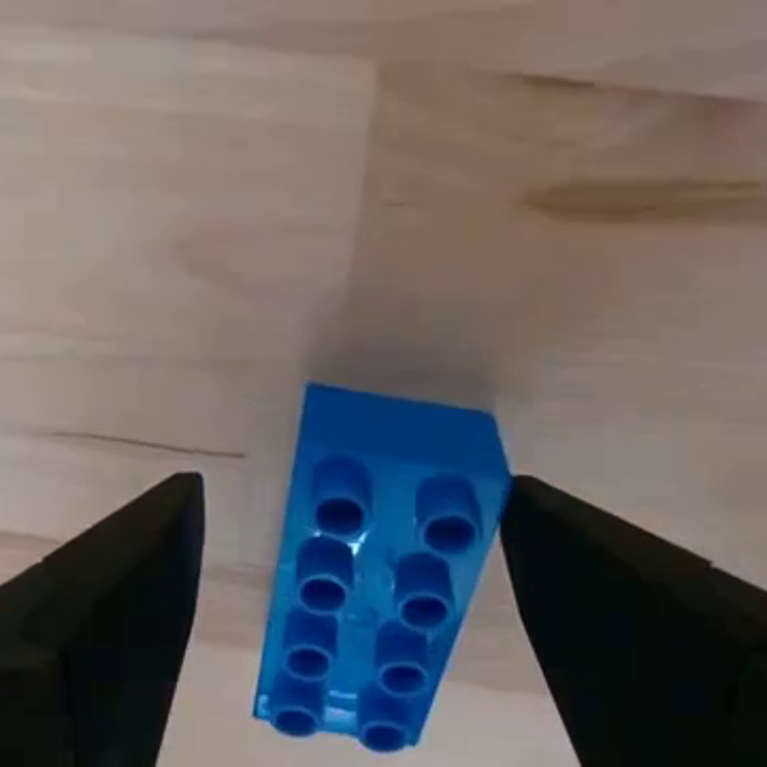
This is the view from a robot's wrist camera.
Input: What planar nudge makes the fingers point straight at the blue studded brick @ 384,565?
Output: 0.3 cm right, 0.8 cm down
